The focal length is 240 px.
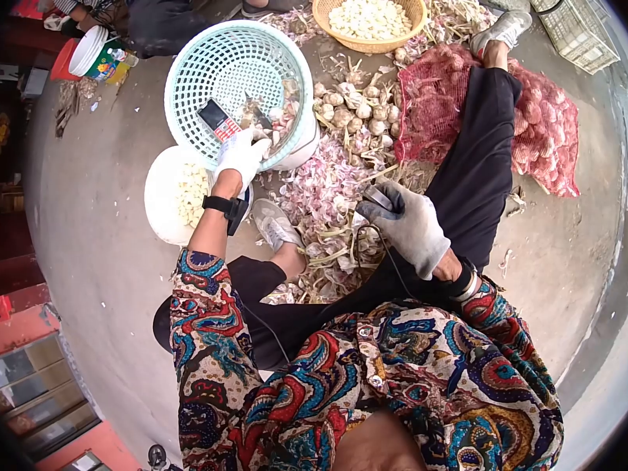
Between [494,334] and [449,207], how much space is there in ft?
0.830

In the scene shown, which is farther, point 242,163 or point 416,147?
point 416,147

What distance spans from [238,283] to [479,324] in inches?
20.81

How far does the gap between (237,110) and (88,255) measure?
1.486 metres

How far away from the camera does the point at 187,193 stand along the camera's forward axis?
2.247 feet

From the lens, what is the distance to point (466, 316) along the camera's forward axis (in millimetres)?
299

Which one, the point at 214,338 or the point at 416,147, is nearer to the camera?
the point at 214,338

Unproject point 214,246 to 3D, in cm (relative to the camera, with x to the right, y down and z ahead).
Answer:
(-15.0, 1.8, 34.5)

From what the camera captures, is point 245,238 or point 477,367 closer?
point 477,367

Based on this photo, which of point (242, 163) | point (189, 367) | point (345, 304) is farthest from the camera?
point (345, 304)

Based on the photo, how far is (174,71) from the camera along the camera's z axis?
1.156 ft

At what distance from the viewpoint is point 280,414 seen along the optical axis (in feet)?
0.657

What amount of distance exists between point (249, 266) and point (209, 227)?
298 millimetres

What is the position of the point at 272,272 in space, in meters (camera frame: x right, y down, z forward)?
(-0.107, 0.098, 0.616)

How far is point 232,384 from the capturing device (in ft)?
0.777

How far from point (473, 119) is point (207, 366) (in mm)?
696

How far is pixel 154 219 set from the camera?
1.961ft

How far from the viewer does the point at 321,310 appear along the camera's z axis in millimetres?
461

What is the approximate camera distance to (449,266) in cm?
28.8

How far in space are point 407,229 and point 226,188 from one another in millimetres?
276

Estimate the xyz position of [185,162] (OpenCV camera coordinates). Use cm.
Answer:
(-40.6, -22.6, 65.7)

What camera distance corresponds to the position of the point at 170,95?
0.391 metres

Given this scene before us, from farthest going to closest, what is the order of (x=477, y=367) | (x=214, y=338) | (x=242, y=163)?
(x=242, y=163) > (x=214, y=338) > (x=477, y=367)
